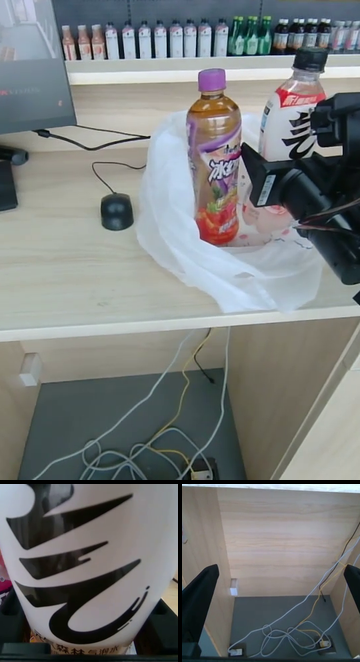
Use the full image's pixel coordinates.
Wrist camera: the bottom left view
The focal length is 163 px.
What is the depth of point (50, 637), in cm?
7.5
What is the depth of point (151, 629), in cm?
7.4
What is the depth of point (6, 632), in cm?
7.0
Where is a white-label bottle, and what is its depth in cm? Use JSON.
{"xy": [97, 558], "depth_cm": 5.0}
